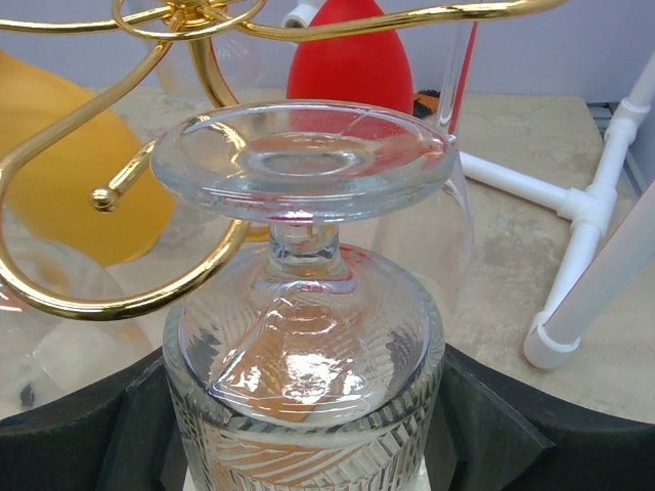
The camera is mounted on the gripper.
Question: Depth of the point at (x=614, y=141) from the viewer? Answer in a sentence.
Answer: From the lens, the point at (x=614, y=141) is about 55.6 cm away.

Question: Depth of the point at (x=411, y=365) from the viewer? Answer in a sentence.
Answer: From the lens, the point at (x=411, y=365) is about 9.2 cm away.

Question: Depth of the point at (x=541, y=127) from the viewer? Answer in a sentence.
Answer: From the lens, the point at (x=541, y=127) is about 61.2 cm away.

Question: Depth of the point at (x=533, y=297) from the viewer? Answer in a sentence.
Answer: From the lens, the point at (x=533, y=297) is about 44.8 cm away.

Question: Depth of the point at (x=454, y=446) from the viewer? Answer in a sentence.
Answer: From the lens, the point at (x=454, y=446) is about 9.6 cm away.

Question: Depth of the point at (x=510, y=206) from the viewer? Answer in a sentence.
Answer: From the lens, the point at (x=510, y=206) is about 52.3 cm away.

